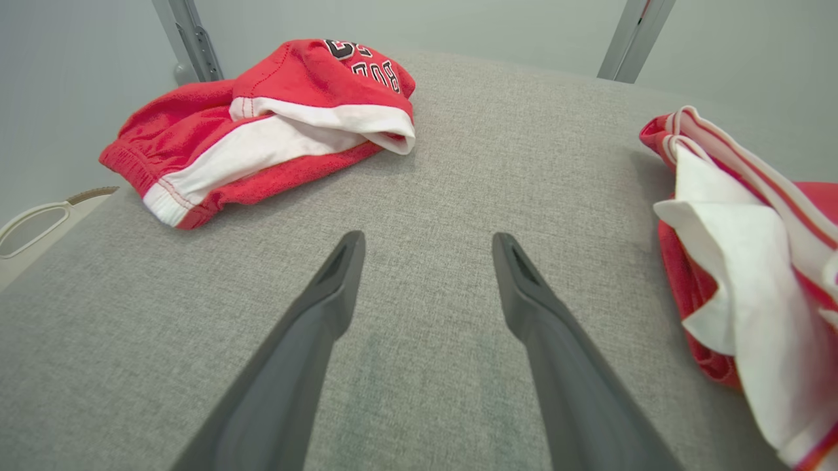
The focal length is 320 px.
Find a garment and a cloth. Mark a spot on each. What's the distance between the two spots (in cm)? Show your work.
Garment: at (234, 139), depth ~ 17.5 cm
Cloth: at (749, 229), depth ~ 13.0 cm
Gap in the image plane ~ 24.8 cm
Depth gap = 17.5 - 13.0 = 4.5 cm
Straight-line distance = sqrt(gap in the image plane**2 + depth gap**2) = sqrt(24.8**2 + 4.5**2) = 25.2 cm
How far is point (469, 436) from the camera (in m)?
0.12
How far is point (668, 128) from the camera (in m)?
0.19
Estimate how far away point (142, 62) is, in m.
0.53
